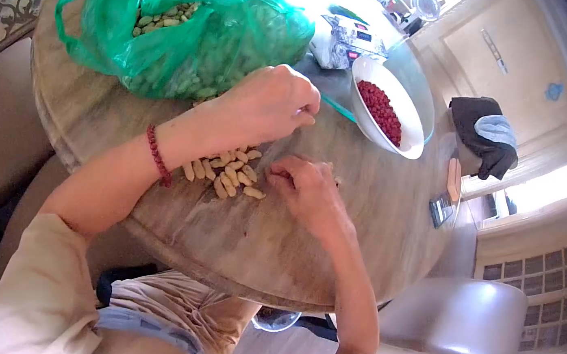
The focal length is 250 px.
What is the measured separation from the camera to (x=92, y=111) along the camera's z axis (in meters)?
0.234

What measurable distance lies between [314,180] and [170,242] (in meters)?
0.178

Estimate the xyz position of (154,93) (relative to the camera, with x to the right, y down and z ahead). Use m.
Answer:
(-0.142, -0.099, 0.246)

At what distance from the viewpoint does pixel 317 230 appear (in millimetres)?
277

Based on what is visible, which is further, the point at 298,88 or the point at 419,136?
the point at 419,136

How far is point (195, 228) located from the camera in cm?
27.2

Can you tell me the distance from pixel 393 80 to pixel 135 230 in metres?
0.534

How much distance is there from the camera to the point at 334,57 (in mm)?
433

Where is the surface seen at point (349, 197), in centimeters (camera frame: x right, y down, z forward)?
(11.2, 3.4, 41.4)

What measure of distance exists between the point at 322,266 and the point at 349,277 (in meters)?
0.066

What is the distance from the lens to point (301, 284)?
1.066 ft

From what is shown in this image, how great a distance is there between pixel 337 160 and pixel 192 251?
27.9cm

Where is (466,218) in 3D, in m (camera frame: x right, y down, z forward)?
(2.134, 0.400, 2.272)

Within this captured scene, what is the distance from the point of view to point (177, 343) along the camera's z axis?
0.951 ft

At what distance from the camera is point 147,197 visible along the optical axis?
0.840 ft

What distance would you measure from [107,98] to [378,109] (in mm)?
443

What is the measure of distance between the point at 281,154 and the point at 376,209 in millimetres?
217

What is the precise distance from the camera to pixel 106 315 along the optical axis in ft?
0.870

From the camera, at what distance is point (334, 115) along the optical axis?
0.456 metres
